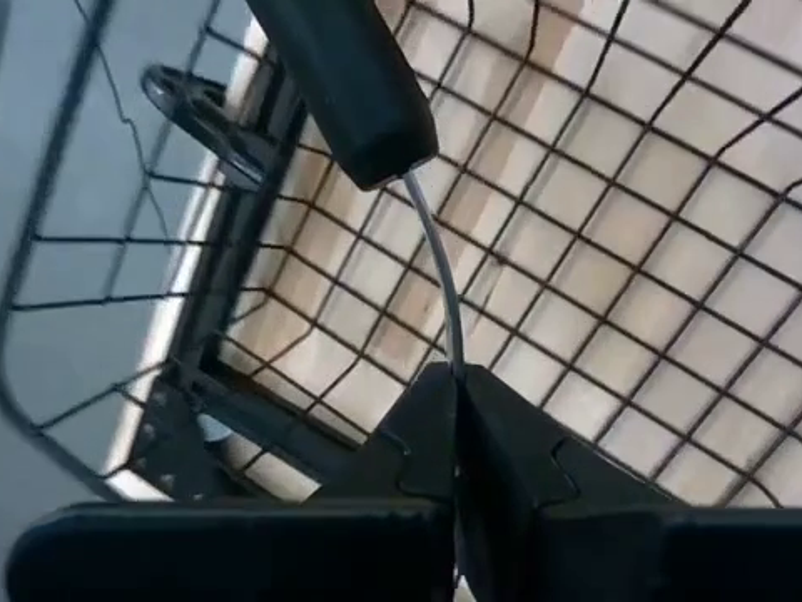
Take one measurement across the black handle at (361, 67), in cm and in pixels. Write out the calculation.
Physical span ~ 1.7 cm
Edges: (304, 100), (397, 47)
Span in the image = sqrt((397 - 304)**2 + (100 - 47)**2) = 107 px
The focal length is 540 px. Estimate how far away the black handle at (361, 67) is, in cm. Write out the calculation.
Distance from the camera = focal length * physical span / span in the image = 540 * 1.7 / 107 = 8.6 cm
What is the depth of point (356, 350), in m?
0.274
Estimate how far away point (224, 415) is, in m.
0.290
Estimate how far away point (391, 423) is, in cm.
7.9
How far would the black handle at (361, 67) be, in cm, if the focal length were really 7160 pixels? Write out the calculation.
Distance from the camera = focal length * physical span / span in the image = 7160 * 1.7 / 107 = 113.8 cm
